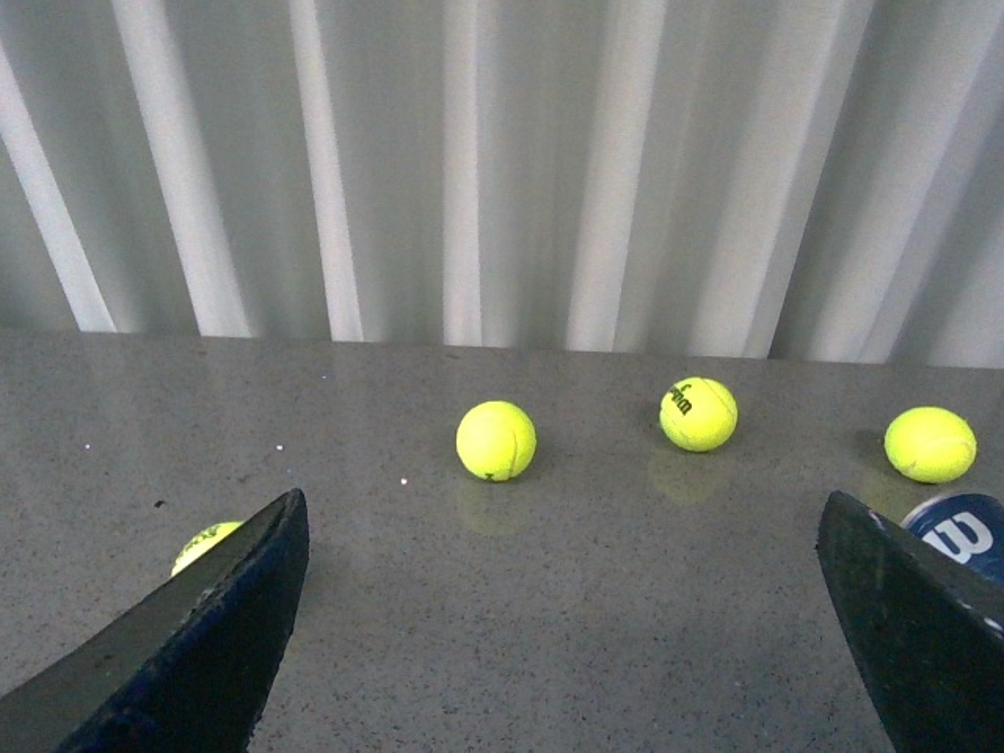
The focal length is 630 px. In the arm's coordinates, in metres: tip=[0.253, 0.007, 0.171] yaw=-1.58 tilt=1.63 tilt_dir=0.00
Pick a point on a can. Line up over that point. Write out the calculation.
Can: pixel (974, 513)
Where the gripper would land: below the picture
Gap right in the picture ≈ 0.237 m
Gap up in the picture ≈ 0.174 m
Picture right, in the arm's axes = (cos(yaw), sin(yaw)) = (cos(-1.58), sin(-1.58)) = (-0.009, -1.000)
Picture up, in the arm's axes = (-sin(yaw), cos(yaw)) = (1.000, -0.009)
Move = gap right × picture right + gap up × picture up = 0.237 × (-0.009, -1.000) + 0.174 × (1.000, -0.009) = (0.172, -0.239) m
New position = tip + move = (0.253, 0.007) + (0.172, -0.239) = (0.425, -0.232) m
Length of the move = √(0.172² + (-0.239)²) = 0.294 m
Lined up before the move (within 0.02 m)? 0.294 ≥ 0.02, so no
